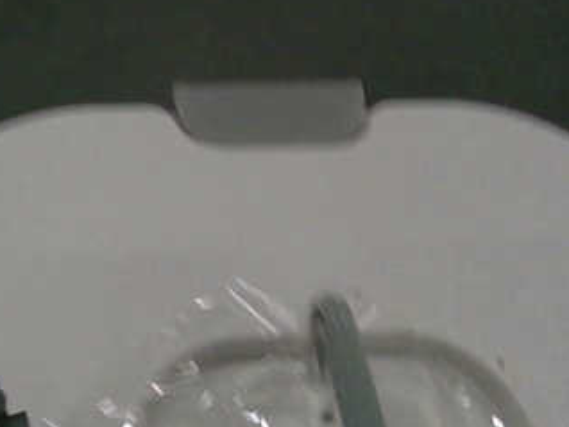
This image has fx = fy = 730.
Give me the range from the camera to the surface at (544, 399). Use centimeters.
About 18.2 cm.

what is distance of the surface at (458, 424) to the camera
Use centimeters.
About 17.4 cm.

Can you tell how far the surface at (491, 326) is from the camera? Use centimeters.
About 19.7 cm.

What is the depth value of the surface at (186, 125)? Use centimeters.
About 24.3 cm.

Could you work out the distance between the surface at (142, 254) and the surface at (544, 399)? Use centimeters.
About 11.2 cm.

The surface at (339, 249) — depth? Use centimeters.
About 21.0 cm.

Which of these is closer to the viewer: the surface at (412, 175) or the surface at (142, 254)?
The surface at (142, 254).

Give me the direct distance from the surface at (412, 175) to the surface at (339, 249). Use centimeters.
About 4.4 cm.

